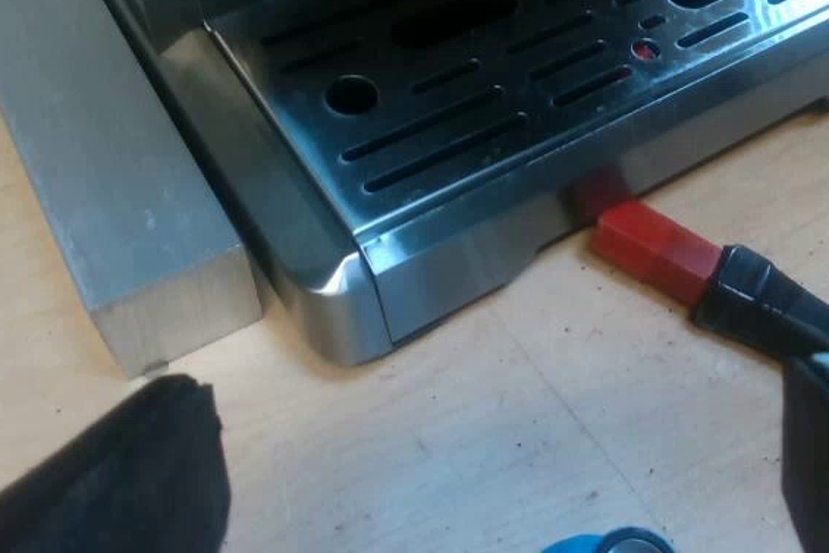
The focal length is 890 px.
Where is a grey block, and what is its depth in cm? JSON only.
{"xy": [126, 216], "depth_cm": 29.6}
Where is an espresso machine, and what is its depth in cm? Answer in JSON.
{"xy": [433, 245], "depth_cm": 29.8}
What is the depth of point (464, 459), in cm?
30.8
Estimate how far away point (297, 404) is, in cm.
31.6
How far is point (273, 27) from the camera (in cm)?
34.1
